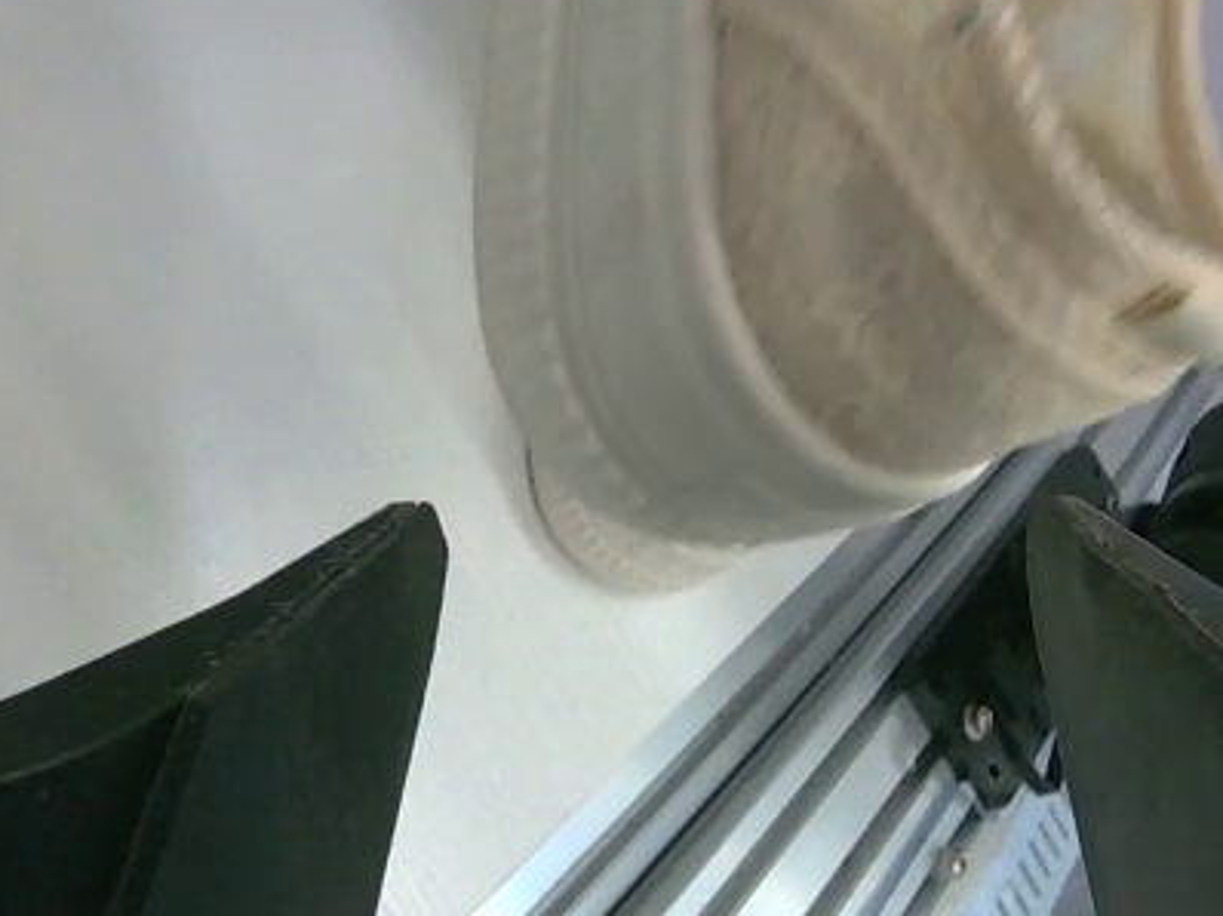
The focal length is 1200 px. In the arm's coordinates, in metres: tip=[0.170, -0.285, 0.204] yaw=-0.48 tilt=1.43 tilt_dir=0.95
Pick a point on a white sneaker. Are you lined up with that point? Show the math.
White sneaker: at (852, 192)
Going straight down, the gripper lands at: (172, 756)
Gap right in the image ≈ -0.014 m (as if seen from straight overhead; perspective puts the point's pixel right of the landing spot)
Gap up in the image ≈ 0.025 m
Image right, in the arm's axes = (cos(yaw), sin(yaw)) = (cos(-0.48), sin(-0.48)) = (0.887, -0.462)
Image up, in the arm's axes = (-sin(yaw), cos(yaw)) = (0.462, 0.887)
Move = gap right * image right + gap up * image up = -0.014 * (0.887, -0.462) + 0.025 * (0.462, 0.887) = (-0.001, 0.029) m
New position = tip + move = (0.170, -0.285) + (-0.001, 0.029) = (0.169, -0.256) m
Length of the move = sqrt((-0.001)^2 + 0.029^2) = 0.029 m
Lined up (within 0.02 m)? 0.029 >= 0.02, so no
